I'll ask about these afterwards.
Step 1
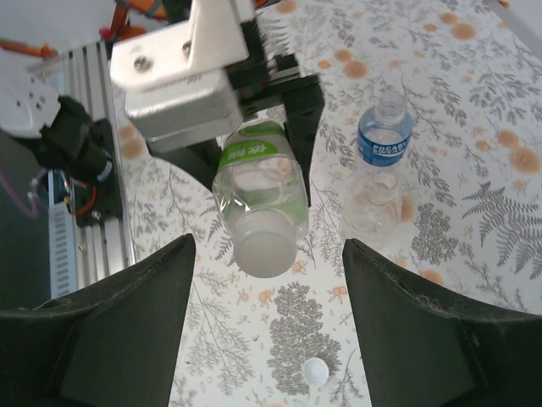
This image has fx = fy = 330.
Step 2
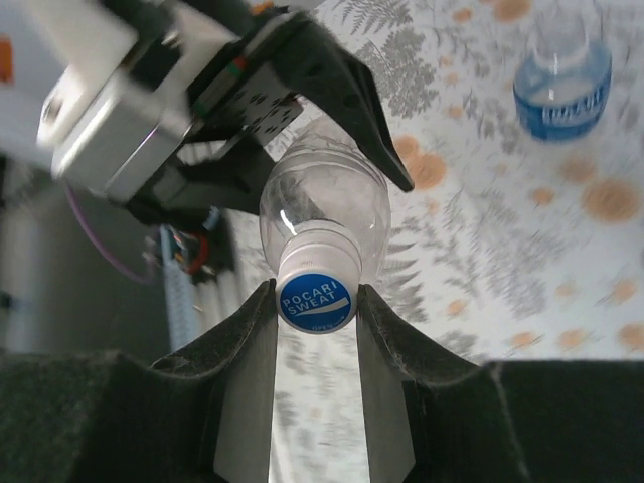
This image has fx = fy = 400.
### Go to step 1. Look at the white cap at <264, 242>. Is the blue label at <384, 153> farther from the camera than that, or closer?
farther

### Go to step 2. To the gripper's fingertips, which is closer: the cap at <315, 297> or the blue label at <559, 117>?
cap

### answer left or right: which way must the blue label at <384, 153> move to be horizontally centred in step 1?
left

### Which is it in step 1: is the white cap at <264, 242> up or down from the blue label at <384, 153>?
down

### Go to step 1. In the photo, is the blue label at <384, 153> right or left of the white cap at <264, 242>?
right

